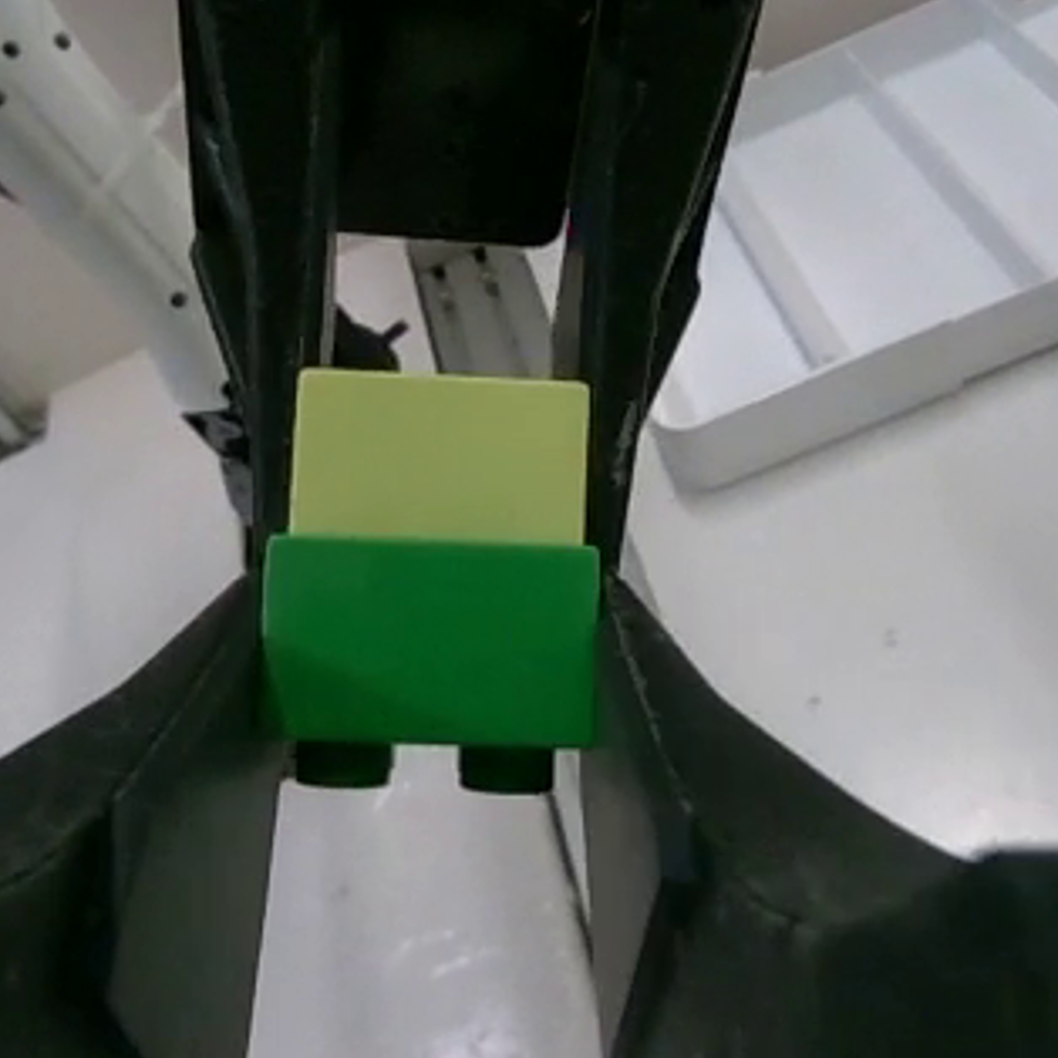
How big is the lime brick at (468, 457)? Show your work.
Real size ≈ 3.1 cm
Edges: (297, 450), (583, 463)
Size in pixels = √((583 - 297)² + (463 - 450)²) = 286 px
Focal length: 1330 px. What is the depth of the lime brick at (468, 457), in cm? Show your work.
Depth = focal length · real size / size in pixels = 1330 · 3.1 / 286 = 14.4 cm
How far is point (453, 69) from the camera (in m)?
0.199
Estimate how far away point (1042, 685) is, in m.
0.481
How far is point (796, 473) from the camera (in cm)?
60.0
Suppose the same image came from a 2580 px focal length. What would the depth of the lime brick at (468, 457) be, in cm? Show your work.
Depth = focal length · real size / size in pixels = 2580 · 3.1 / 286 = 28.0 cm
